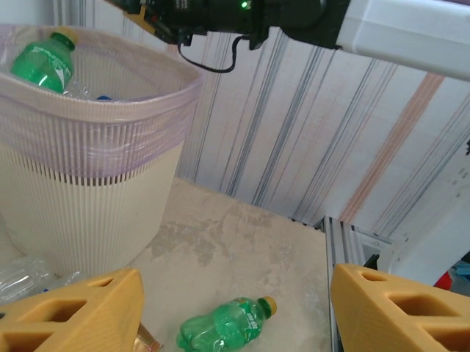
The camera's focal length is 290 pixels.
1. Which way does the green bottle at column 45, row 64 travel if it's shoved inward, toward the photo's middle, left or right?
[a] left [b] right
[b]
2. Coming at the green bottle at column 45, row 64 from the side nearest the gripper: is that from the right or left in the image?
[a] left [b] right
[b]
